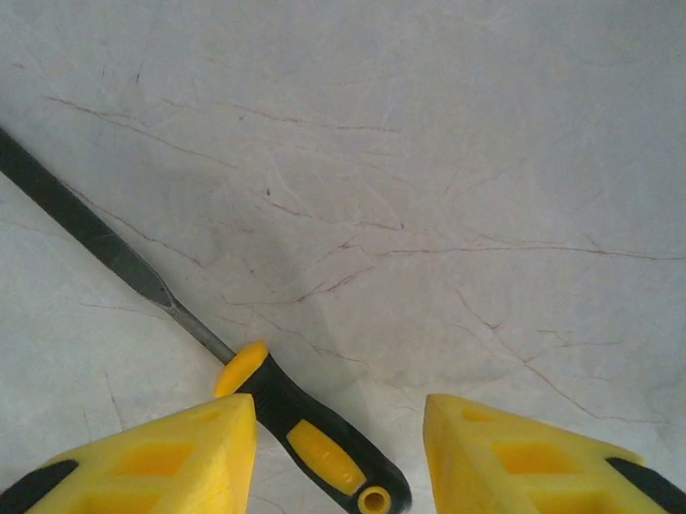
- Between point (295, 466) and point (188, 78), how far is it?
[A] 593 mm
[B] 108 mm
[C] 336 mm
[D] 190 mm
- B
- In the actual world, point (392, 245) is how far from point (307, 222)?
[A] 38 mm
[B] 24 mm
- B
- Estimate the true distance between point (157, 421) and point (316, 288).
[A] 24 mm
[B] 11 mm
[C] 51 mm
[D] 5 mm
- C
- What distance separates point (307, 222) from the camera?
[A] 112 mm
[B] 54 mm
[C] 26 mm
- A
